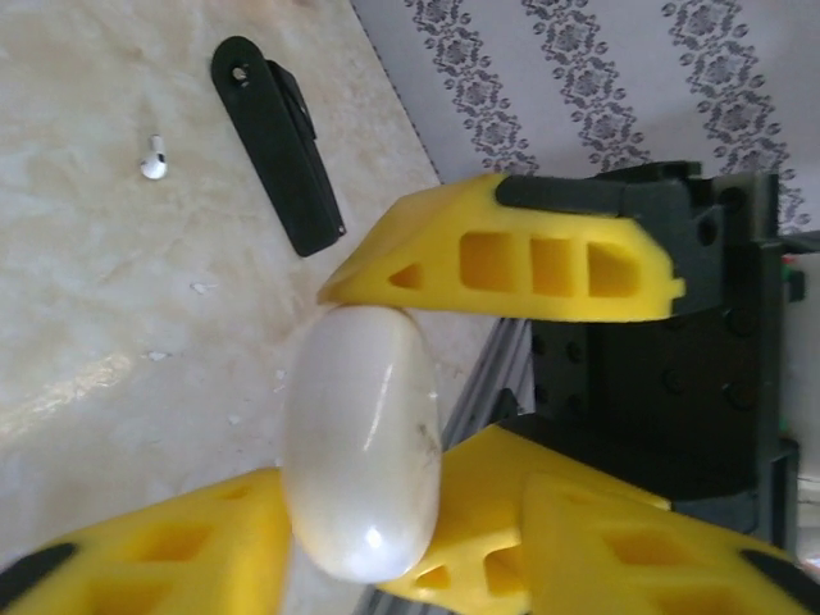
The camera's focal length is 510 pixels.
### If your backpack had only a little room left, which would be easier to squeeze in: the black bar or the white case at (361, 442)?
the white case

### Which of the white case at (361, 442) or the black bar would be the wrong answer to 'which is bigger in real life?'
the white case

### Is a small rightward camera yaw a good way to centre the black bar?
no

